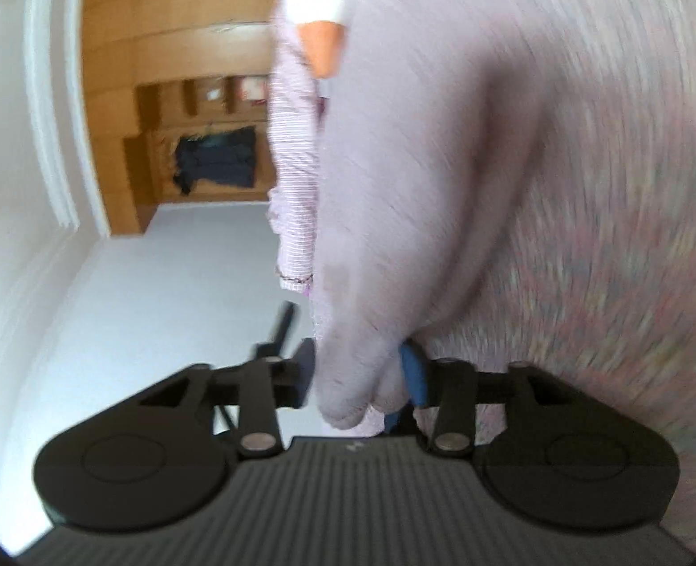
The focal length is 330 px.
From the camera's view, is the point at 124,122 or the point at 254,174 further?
the point at 254,174

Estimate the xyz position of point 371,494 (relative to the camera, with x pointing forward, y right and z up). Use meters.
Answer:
(0.048, 0.004, -0.036)

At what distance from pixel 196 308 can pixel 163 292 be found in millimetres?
366

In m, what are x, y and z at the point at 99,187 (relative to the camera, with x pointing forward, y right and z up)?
(2.345, -2.338, 0.862)

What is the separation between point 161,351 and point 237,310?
24.79 inches

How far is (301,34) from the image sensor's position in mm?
478

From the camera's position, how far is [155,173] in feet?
9.36

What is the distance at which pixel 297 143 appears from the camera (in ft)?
2.71

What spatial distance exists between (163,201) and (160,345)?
190.1 cm

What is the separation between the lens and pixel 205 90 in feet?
8.02

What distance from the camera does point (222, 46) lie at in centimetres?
186.0

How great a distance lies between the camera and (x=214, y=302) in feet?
7.50

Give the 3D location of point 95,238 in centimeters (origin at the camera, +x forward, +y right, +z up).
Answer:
(246.4, -242.9, 39.3)

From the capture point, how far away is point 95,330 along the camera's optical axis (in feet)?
6.27

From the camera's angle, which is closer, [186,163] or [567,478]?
[567,478]

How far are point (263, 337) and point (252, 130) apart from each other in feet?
6.28

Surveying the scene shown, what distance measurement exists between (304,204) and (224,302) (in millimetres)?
1663

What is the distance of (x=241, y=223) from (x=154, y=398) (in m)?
3.14

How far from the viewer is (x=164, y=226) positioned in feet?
9.51

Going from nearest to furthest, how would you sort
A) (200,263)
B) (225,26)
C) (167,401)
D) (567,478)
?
(567,478)
(167,401)
(225,26)
(200,263)

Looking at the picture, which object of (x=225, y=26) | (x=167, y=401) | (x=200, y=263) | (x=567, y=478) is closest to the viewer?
(x=567, y=478)

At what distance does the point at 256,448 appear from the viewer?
0.188ft

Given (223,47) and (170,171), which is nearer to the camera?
(223,47)
